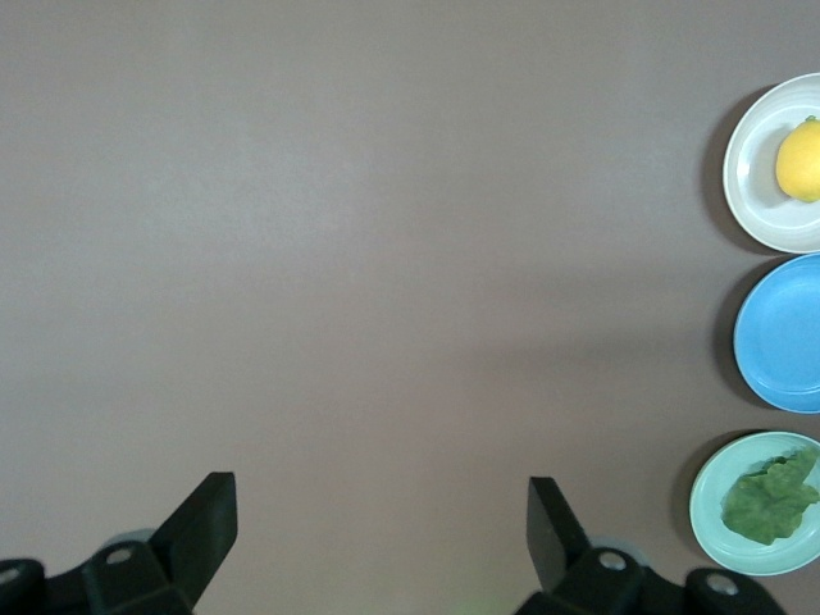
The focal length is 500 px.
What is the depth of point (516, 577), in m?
0.674
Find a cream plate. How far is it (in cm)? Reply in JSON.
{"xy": [756, 192], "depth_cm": 58.0}
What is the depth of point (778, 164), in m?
0.558
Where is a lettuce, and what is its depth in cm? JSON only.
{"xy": [770, 496], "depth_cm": 62.8}
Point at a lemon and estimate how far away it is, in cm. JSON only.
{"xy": [801, 160], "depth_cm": 53.6}
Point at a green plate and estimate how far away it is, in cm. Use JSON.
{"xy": [718, 538], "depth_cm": 65.2}
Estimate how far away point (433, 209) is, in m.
0.596
